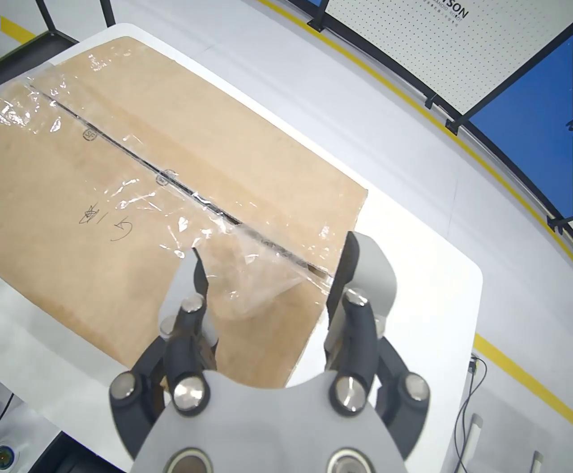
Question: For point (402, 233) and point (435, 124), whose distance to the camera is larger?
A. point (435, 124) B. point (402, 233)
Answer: A

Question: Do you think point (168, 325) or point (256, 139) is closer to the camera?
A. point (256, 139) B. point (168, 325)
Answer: B

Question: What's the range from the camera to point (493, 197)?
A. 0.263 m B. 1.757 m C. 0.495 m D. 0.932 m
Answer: B

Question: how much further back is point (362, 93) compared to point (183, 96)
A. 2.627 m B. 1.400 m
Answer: B

